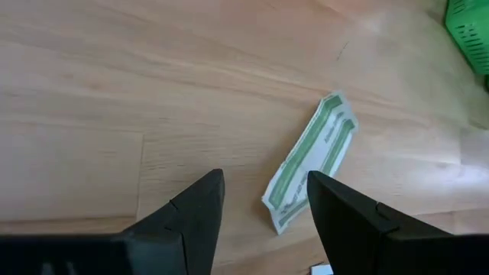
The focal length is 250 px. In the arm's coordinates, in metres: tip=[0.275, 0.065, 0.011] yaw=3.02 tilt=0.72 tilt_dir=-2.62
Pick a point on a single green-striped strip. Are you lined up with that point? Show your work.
Single green-striped strip: pixel (312, 160)
Where the gripper would land if lowered straight down: (256, 181)
Offset right in the image ≈ 0.036 m
Offset up in the image ≈ 0.009 m
Image right, in the arm's axes = (cos(yaw), sin(yaw)) = (cos(3.02), sin(3.02)) = (-0.993, 0.121)
Image up, in the arm's axes = (-sin(yaw), cos(yaw)) = (-0.121, -0.993)
Move = offset right × image right + offset up × image up = 0.036 × (-0.993, 0.121) + 0.009 × (-0.121, -0.993) = (-0.037, -0.005) m
Goal = tip + move = (0.275, 0.065) + (-0.037, -0.005) = (0.238, 0.060) m
Distance to move = √((-0.037)² + (-0.005)²) = 0.037 m
Lined up (within 0.02 m)? 0.037 ≥ 0.02, so no
